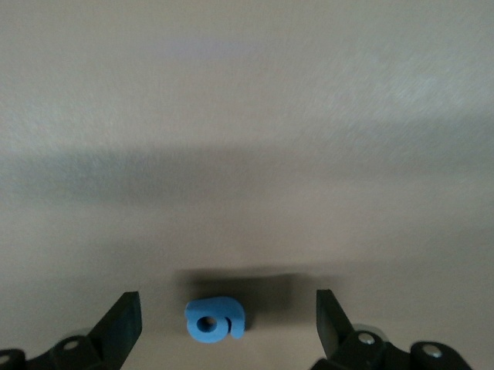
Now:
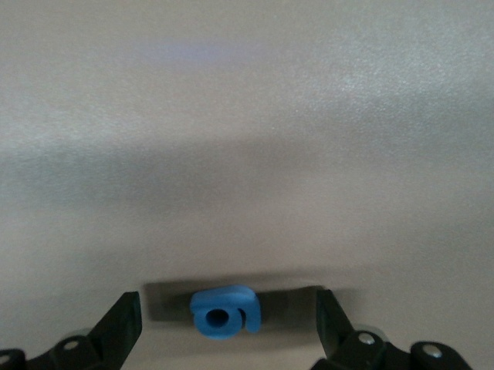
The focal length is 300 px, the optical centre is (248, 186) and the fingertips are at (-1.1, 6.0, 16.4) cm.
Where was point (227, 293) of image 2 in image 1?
[217, 303]
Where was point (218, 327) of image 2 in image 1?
[207, 332]
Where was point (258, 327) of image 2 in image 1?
[242, 332]
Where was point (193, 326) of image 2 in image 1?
[186, 330]
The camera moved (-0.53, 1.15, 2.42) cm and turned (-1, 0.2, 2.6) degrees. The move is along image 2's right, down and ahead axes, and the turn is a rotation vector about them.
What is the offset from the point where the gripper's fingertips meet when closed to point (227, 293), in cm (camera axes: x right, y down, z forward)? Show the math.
In image 1: (217, 303)
Lens distortion: small
Without the rotation = (217, 303) rotated by (1, -0.2, -2.6) degrees = (221, 298)
Parallax in x = 221 − 227 = -6 px, too small to triangulate
Estimated depth ≈ 14.3 cm
Right of the camera = (x − centre x) × depth / focal length = (227 − 248) × 14.3 / 300 = -1.0 cm
Down from the camera = (y − centre y) × depth / focal length = (293 − 186) × 14.3 / 300 = 5.1 cm
From the fingertips = (right, down, depth) − fingertips = (-1.0, 5.1, 14.3) − (-1.1, 6.0, 16.4) = (0.1, -0.9, -2.1) cm
Between the fingers? maybe
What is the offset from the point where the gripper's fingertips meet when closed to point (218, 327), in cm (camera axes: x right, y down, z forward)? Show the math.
In image 1: (207, 332)
Lens distortion: small
Without the rotation = (207, 332) rotated by (1, -0.2, -2.6) degrees = (213, 327)
Parallax in x = 213 − 218 = -5 px, too small to triangulate
Estimated depth ≈ 14.4 cm
Right of the camera = (x − centre x) × depth / focal length = (218 − 248) × 14.4 / 300 = -1.4 cm
Down from the camera = (y − centre y) × depth / focal length = (327 − 186) × 14.4 / 300 = 6.8 cm
From the fingertips = (right, down, depth) − fingertips = (-1.4, 6.8, 14.4) − (-1.1, 6.0, 16.4) = (-0.3, 0.8, -2.0) cm
Between the fingers? yes
